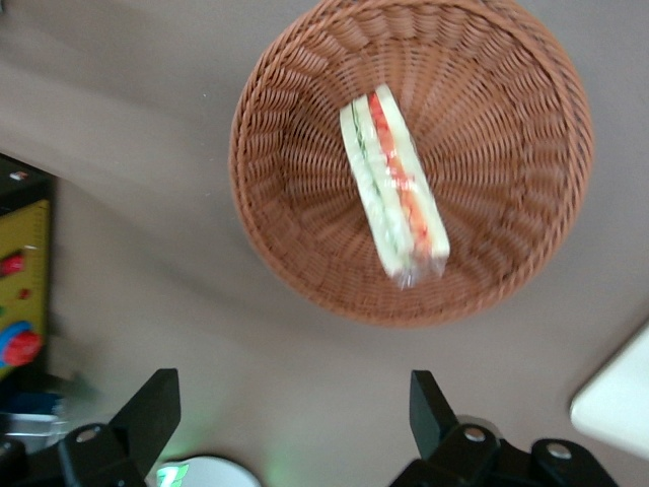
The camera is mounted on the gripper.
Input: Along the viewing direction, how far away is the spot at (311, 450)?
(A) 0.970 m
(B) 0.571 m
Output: (B)
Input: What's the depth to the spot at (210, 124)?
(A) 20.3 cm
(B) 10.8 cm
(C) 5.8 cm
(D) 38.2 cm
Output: (D)
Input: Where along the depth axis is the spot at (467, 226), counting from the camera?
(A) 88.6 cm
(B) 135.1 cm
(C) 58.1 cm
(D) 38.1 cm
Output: (D)
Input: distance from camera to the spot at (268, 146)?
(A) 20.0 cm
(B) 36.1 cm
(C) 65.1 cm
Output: (B)
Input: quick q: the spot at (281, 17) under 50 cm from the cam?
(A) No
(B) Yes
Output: (B)
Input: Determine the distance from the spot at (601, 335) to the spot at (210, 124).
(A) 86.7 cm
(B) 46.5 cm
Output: (B)
